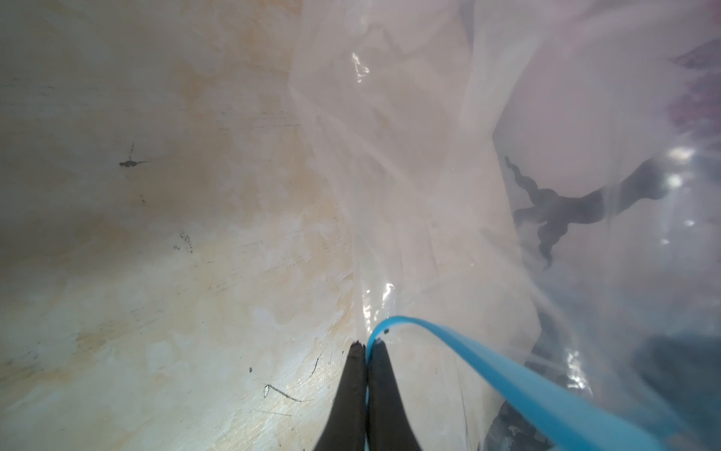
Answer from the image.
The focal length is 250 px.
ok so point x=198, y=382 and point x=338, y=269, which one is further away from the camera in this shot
point x=338, y=269
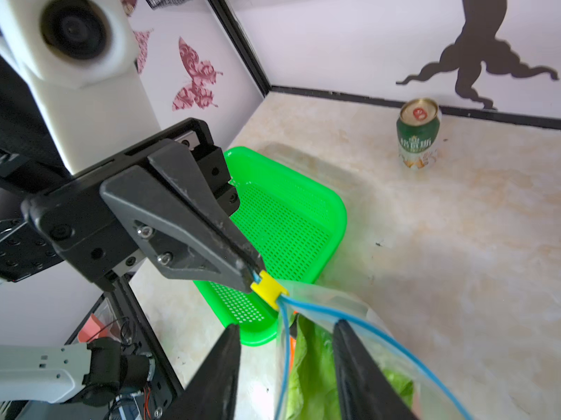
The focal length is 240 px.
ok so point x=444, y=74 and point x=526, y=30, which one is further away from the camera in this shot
point x=444, y=74
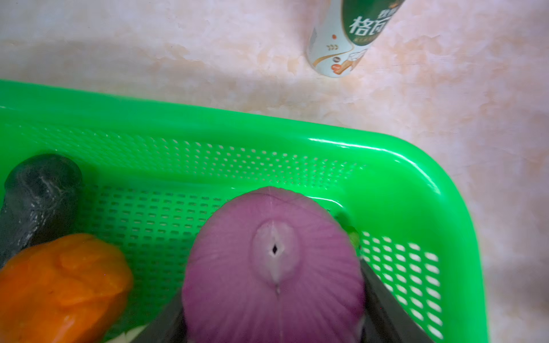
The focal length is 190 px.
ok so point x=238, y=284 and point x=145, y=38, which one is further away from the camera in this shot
point x=145, y=38
